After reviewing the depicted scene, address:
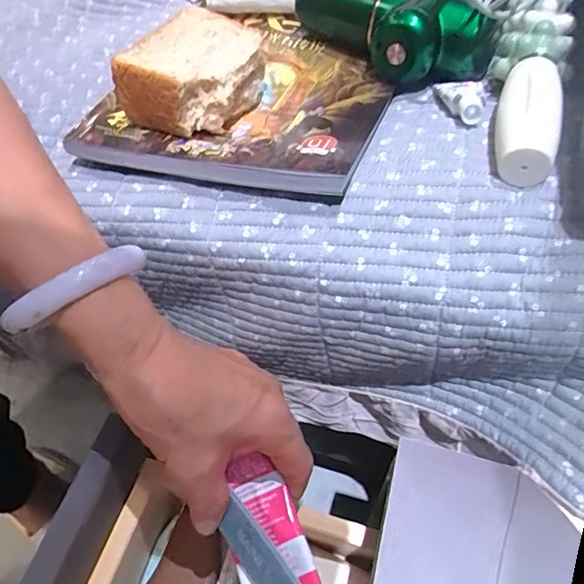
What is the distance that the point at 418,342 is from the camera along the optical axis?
0.855 ft

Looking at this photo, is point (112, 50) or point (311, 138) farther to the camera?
point (112, 50)

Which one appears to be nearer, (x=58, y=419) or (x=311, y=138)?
(x=311, y=138)

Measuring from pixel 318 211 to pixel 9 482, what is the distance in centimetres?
52.3

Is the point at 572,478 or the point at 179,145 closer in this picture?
the point at 572,478

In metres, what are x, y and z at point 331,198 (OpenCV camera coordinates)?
(0.021, -0.049, 0.257)

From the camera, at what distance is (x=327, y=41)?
0.348 meters

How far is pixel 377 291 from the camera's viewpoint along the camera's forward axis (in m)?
0.250

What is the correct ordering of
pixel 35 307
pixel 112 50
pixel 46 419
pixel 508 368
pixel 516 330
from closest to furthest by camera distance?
pixel 35 307
pixel 516 330
pixel 508 368
pixel 112 50
pixel 46 419

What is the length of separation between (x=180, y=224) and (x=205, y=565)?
0.716 ft

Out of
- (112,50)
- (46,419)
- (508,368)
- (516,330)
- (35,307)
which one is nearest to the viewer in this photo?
(35,307)

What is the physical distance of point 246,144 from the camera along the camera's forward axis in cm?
27.1

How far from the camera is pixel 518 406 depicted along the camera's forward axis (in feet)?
0.924

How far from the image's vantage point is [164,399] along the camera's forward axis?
221mm

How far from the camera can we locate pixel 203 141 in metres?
0.279

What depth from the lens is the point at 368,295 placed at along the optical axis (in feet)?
0.831

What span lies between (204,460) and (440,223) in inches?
6.41

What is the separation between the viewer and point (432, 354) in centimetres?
26.6

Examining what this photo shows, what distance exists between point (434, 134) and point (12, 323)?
0.233m

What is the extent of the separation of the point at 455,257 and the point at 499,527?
133mm

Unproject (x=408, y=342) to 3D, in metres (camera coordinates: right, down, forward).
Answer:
(0.062, 0.027, 0.264)

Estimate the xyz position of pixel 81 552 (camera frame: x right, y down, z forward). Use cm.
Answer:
(-12.5, 15.5, 29.6)
